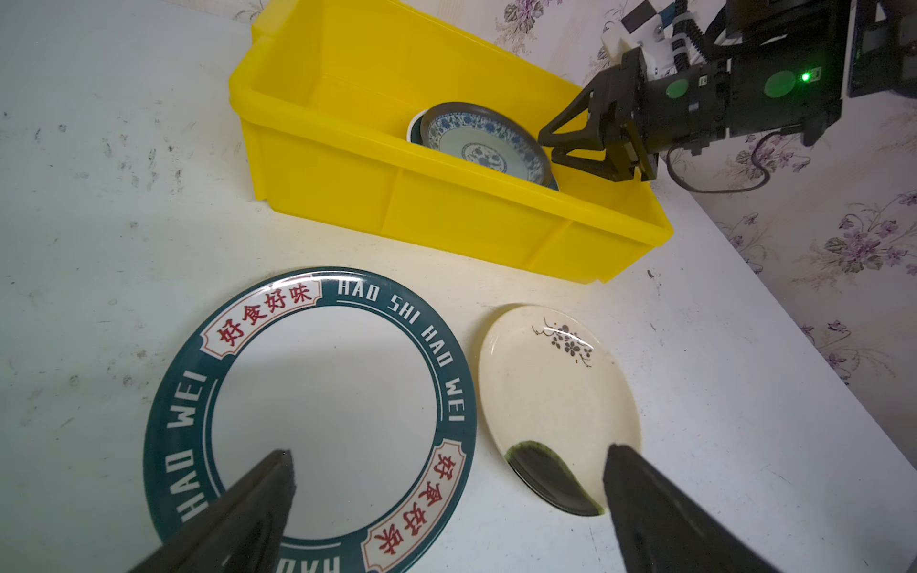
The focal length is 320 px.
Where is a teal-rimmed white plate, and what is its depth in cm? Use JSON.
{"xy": [323, 366], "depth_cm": 21.5}
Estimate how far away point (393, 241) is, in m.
0.299
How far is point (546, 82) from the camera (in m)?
0.410
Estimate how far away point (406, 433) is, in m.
0.215
